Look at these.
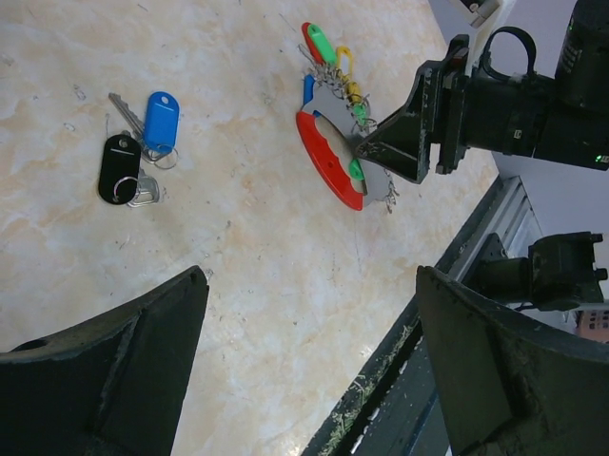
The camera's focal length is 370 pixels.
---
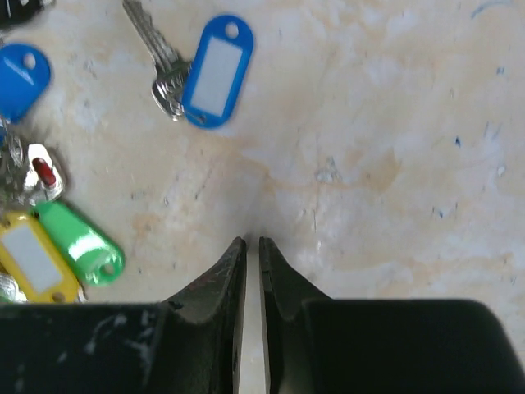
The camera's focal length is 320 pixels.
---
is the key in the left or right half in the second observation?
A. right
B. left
B. left
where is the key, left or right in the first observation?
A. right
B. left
B. left
